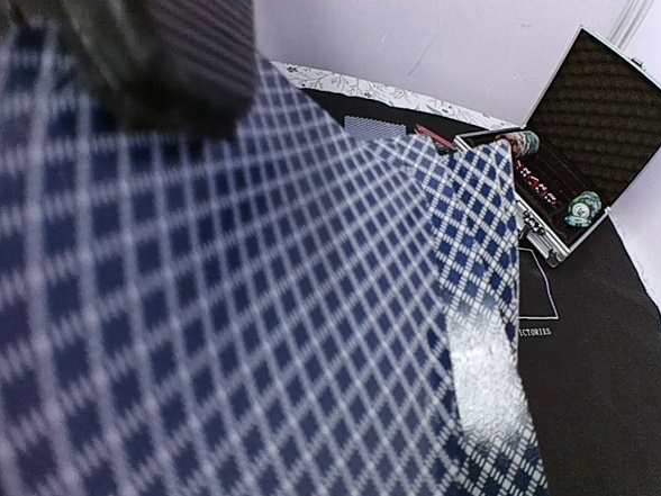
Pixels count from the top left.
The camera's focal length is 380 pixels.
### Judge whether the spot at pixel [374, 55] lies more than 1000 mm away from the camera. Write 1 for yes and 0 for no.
0

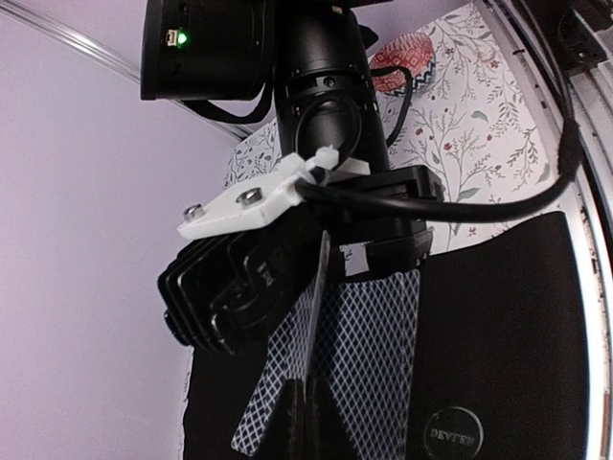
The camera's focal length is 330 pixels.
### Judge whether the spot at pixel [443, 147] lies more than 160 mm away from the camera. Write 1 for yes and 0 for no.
1

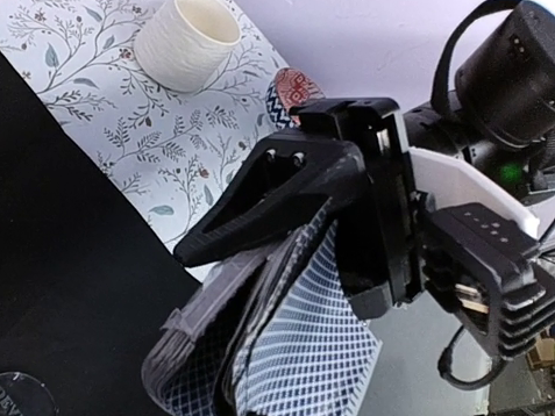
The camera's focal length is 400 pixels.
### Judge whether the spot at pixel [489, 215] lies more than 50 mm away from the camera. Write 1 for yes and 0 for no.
1

